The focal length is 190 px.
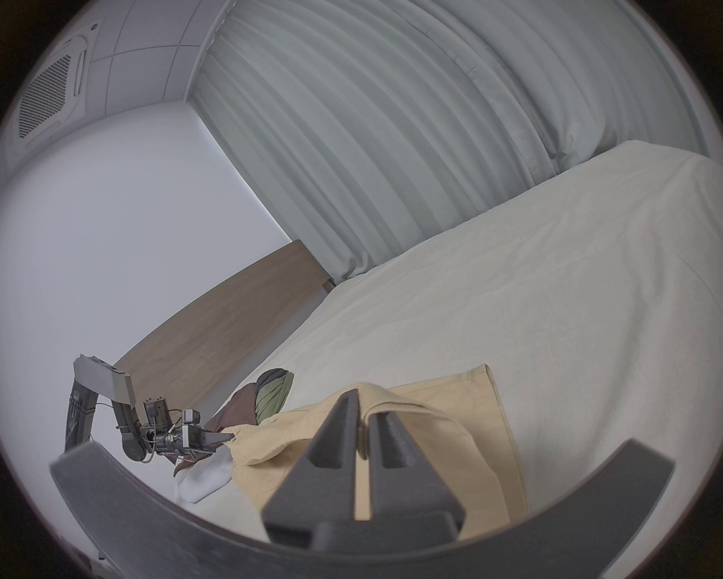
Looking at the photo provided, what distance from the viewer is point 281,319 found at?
1130 mm

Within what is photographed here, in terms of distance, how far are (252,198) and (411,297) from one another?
144.8 centimetres

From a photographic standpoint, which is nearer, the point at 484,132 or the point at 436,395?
the point at 436,395

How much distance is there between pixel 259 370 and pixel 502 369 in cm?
90.8

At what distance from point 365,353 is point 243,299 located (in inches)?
35.83

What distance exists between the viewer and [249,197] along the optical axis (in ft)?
4.254

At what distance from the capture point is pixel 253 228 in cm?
126.3

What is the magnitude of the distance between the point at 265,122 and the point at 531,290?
5.266ft

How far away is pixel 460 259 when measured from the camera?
1.744 ft

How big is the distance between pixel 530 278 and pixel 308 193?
126.0 centimetres

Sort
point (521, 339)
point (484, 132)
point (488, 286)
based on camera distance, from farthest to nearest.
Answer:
point (484, 132) > point (488, 286) > point (521, 339)

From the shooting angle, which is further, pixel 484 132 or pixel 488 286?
pixel 484 132

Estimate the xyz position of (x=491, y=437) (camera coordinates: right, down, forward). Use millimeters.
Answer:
(119, 132, 130)

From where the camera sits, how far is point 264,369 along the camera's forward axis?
760mm

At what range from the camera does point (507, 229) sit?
481 mm

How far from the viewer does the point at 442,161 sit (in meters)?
0.765

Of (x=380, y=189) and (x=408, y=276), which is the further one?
(x=380, y=189)

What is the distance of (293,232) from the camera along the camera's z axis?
1342 millimetres

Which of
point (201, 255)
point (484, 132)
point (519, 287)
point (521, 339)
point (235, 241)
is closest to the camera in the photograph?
point (521, 339)

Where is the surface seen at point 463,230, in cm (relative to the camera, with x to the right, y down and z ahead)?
(43.9, -25.8, 74.8)

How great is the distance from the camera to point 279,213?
1281 millimetres

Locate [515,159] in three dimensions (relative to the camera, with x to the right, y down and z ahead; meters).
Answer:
(0.684, -0.578, 0.609)

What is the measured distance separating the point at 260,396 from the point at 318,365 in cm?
19.0
